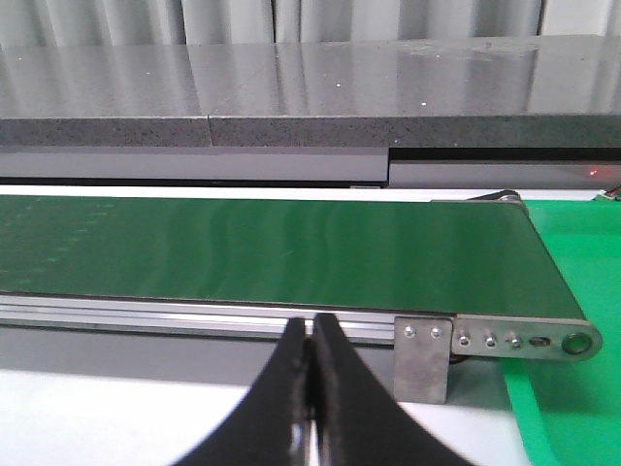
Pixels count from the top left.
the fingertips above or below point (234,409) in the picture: above
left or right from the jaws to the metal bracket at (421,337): right
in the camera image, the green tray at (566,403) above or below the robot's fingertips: below
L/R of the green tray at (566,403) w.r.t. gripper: right
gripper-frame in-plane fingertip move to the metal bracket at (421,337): 66 millimeters to the right, 98 millimeters down
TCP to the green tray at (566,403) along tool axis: 152 millimeters
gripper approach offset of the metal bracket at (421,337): 152 millimeters
